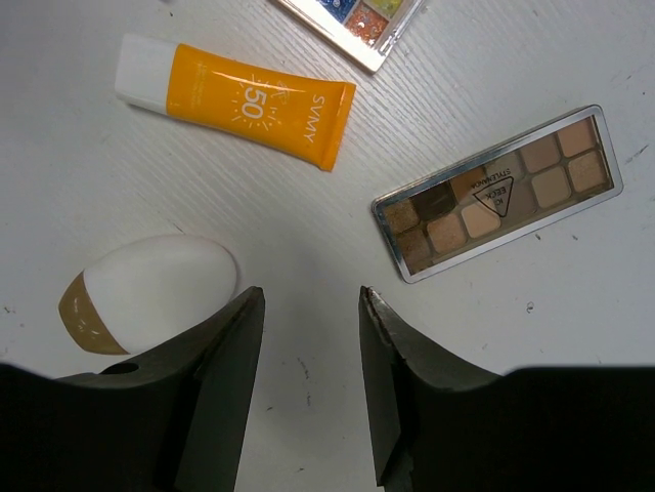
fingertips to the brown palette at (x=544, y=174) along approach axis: 9.1 cm
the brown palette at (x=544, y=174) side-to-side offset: Right: 12.5 cm
